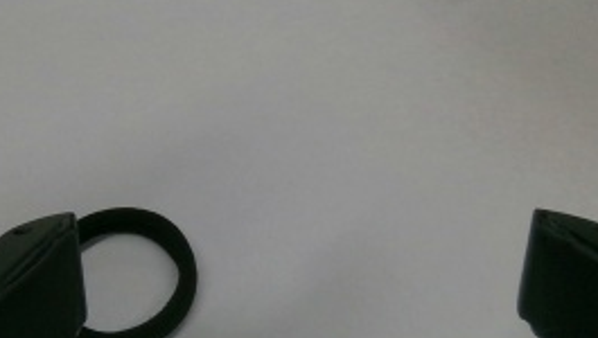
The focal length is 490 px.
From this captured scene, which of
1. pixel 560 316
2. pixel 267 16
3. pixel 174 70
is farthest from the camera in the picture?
pixel 267 16

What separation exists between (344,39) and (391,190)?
91 millimetres

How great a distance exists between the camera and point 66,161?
0.167 m

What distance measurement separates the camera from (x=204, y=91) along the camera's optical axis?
201mm

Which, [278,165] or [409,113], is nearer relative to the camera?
[278,165]

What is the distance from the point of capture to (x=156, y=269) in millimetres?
145

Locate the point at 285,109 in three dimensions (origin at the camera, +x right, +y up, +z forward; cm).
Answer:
(-0.6, 2.4, 20.1)

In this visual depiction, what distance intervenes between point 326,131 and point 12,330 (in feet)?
0.478

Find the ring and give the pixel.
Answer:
[186, 280]

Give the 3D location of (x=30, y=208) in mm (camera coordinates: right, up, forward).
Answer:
(-88, -13, 153)

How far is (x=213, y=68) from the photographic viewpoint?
8.33 inches

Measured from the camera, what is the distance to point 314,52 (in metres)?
0.228

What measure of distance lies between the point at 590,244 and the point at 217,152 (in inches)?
5.01

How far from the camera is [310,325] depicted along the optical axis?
0.141 meters

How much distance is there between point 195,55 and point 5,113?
0.081m

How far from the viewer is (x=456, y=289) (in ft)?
0.516

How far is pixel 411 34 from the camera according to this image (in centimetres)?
24.8

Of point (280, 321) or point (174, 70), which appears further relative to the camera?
point (174, 70)
